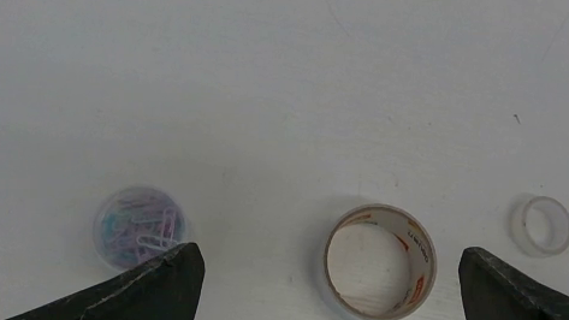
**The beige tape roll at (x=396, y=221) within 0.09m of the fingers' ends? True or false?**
False.

